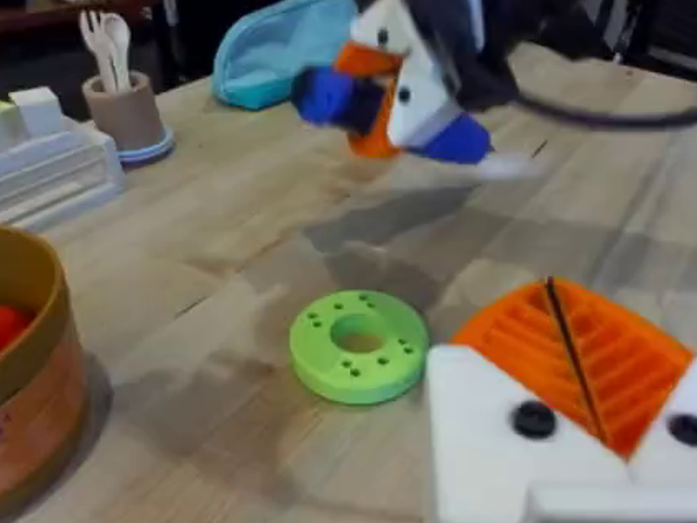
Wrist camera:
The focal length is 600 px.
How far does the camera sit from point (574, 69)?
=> 83.3 cm
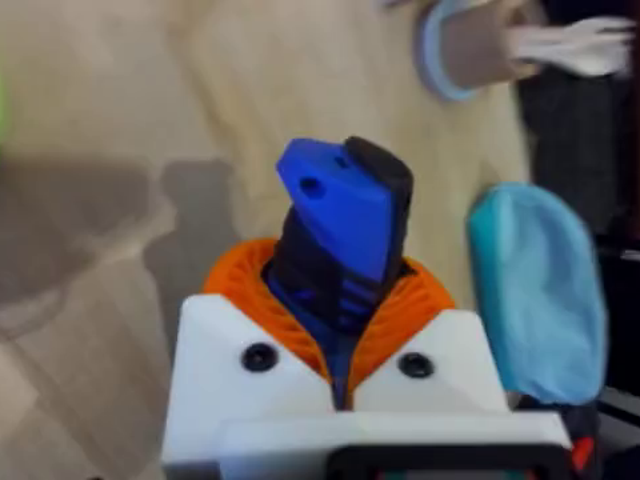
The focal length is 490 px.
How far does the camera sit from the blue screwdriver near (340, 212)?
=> 14.0 cm
